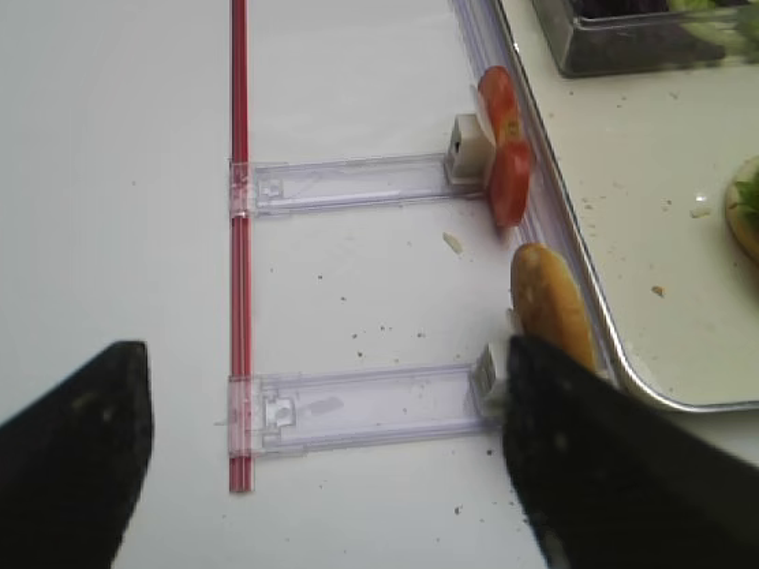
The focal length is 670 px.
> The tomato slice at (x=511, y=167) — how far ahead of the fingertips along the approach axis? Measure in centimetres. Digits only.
23.1
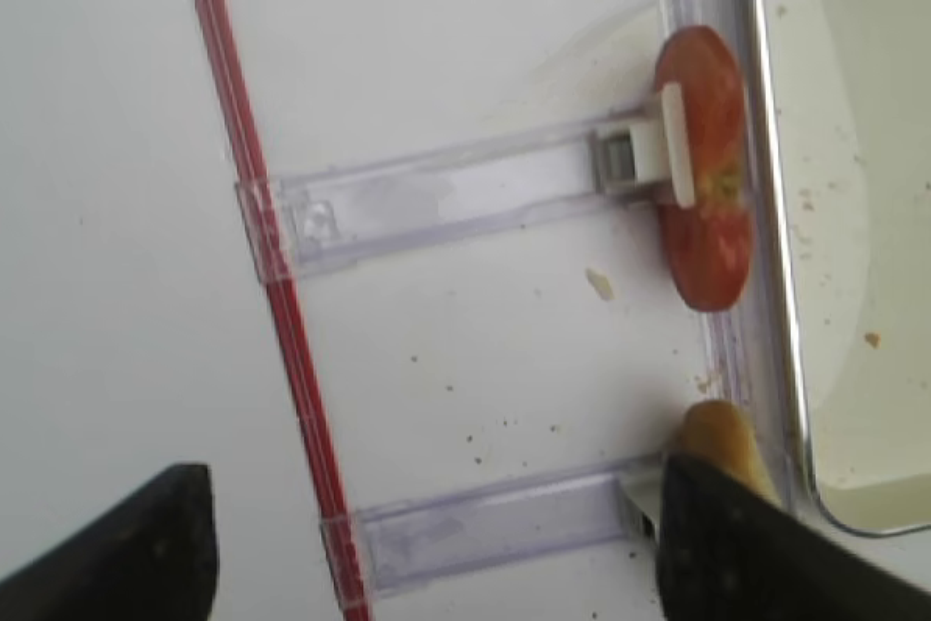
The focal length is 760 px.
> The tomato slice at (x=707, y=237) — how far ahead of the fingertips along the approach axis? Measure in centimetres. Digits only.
13.8
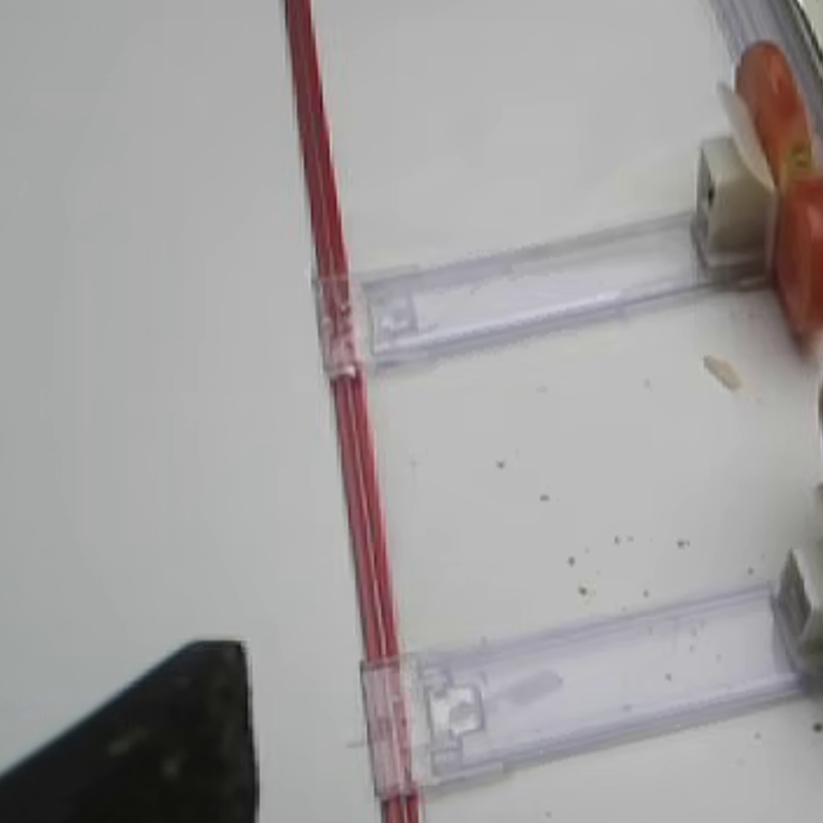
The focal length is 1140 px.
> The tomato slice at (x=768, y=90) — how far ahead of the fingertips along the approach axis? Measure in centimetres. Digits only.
26.2
